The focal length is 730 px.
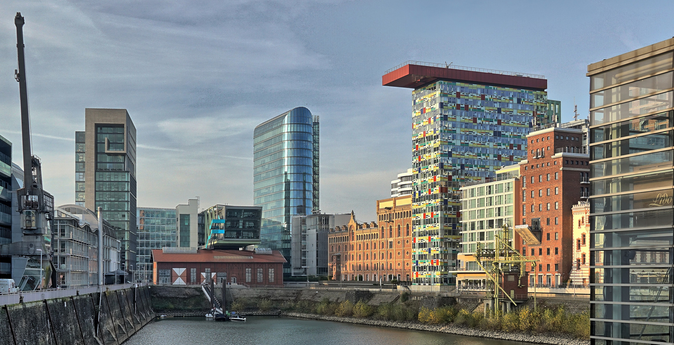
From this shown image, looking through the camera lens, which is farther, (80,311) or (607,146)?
(80,311)

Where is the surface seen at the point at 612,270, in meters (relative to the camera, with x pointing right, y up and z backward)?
(9.26, -3.29, -24.84)

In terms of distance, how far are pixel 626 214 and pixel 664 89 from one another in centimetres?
423

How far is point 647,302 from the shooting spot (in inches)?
926

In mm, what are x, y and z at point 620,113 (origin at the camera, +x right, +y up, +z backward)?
(9673, 1997, -25334)

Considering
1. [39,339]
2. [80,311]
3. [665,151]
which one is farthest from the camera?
[80,311]

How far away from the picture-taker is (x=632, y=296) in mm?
24207

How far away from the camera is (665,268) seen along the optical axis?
919 inches

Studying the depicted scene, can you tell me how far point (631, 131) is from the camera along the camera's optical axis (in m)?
25.0

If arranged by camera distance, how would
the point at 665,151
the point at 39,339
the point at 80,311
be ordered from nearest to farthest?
the point at 665,151 < the point at 39,339 < the point at 80,311

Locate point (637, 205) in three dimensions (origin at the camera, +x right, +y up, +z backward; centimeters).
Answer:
(984, -109, -2432)

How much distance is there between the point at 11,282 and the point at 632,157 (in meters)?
55.6

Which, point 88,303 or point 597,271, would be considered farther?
point 88,303

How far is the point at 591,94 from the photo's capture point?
86.4 feet

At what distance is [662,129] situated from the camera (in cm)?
2393

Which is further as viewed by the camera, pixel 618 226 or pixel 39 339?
pixel 39 339

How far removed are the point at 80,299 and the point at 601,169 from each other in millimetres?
59806

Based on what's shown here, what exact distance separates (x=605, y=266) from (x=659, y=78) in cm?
644

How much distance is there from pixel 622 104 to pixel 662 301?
6.71m

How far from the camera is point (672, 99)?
2361cm

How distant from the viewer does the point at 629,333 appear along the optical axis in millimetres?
24043

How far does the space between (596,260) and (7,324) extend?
33.3 metres

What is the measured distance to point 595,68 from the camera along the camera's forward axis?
86.3ft
